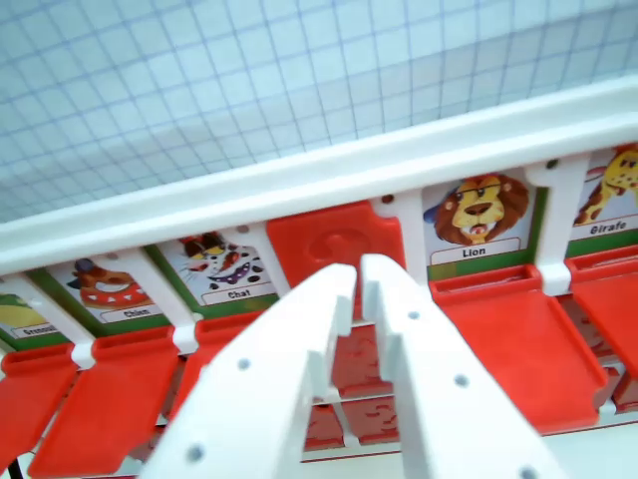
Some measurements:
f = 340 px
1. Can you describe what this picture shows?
A white gripper is held over a toy game with red flaps and cartoon animal cards, next to a surface with a blue grid pattern.
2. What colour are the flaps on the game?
The flaps are red.
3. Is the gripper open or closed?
The gripper looks closed or almost closed.
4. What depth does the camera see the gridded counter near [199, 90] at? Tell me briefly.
It's roughly 56 mm from the lens.
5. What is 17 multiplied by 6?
It is 102.
